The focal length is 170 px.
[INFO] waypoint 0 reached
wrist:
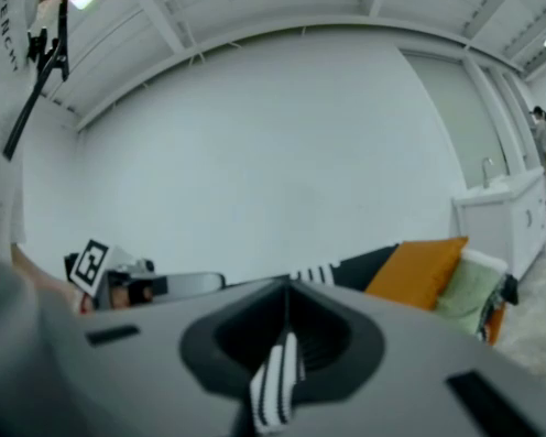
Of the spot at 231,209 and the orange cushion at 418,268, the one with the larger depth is the spot at 231,209.
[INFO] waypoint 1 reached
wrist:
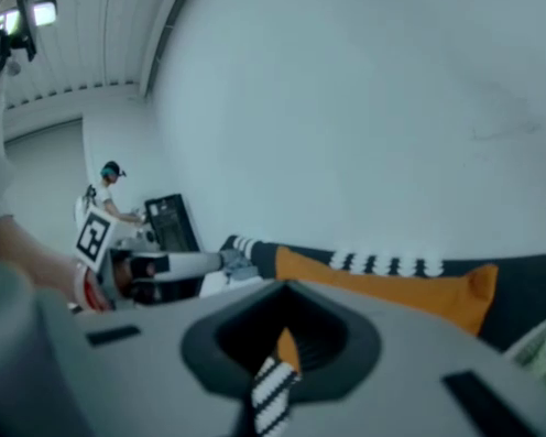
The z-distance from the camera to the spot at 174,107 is 1231 mm.
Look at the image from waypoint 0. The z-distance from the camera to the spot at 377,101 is 958 mm.
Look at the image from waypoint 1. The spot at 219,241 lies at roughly 1273 mm from the camera.
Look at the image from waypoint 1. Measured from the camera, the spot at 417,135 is 265 mm away.
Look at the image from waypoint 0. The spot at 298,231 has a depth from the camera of 1040 mm.
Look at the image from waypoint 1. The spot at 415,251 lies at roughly 352 mm from the camera.
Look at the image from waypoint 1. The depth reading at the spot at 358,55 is 268 mm.
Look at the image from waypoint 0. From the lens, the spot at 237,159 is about 1106 mm away.
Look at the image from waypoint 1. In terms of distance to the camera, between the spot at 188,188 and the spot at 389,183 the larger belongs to the spot at 188,188.
